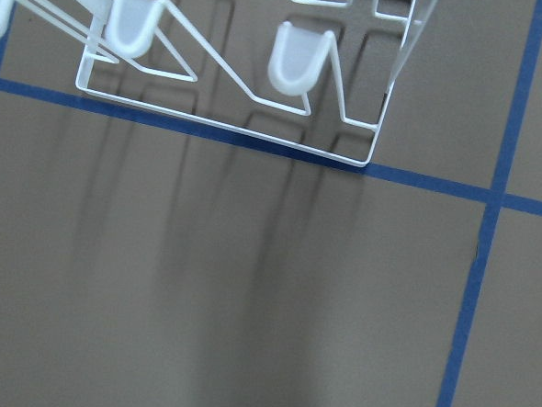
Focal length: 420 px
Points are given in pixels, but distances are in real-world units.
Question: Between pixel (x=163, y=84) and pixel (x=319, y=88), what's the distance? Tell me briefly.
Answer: From pixel (x=163, y=84) to pixel (x=319, y=88) it is 11.9cm.

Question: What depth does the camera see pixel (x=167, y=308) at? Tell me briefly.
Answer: The distance from the camera to pixel (x=167, y=308) is 32.2cm.

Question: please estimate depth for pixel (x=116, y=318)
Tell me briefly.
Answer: The distance from the camera to pixel (x=116, y=318) is 32.6cm.

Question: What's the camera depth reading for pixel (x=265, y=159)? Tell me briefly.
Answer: The camera is separated from pixel (x=265, y=159) by 31.7cm.

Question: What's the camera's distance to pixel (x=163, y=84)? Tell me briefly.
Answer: Looking through the camera, pixel (x=163, y=84) is about 32.6cm away.

